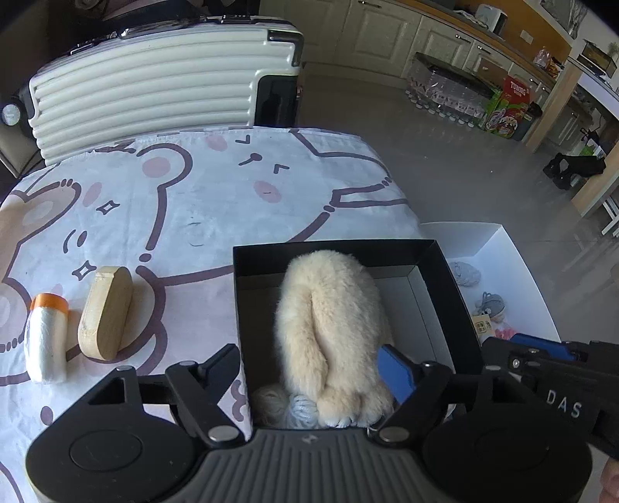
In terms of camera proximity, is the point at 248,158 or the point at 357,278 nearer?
the point at 357,278

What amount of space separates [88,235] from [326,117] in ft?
2.73

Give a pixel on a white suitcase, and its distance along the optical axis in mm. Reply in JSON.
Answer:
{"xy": [154, 89], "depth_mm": 322}

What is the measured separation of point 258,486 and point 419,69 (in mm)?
1459

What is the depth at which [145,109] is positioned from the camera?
13.63 inches

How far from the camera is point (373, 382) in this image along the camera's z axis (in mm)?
190

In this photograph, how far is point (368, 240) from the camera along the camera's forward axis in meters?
0.26

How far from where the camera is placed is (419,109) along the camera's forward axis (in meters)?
1.09

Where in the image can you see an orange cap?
(50, 301)

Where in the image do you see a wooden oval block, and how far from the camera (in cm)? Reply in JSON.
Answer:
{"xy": [106, 309], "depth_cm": 20.8}

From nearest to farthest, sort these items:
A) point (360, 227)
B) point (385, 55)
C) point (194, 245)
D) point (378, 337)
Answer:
1. point (378, 337)
2. point (194, 245)
3. point (360, 227)
4. point (385, 55)

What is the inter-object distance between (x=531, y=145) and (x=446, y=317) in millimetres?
1832

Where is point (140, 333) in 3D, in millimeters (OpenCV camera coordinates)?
(-161, 49, 241)

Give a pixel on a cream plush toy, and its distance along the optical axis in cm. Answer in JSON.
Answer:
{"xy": [329, 332], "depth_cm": 19.9}

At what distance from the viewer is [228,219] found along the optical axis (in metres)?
0.33

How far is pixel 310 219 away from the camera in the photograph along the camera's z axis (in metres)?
0.35

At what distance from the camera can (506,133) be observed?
1.18 meters

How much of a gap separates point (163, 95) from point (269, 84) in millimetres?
169

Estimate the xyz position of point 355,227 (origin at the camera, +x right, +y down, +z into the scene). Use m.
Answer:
(0.059, -0.069, 0.354)

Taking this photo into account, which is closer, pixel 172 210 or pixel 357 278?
pixel 357 278

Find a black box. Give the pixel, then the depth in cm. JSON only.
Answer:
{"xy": [445, 278], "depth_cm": 26.5}

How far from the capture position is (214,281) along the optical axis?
0.931 ft
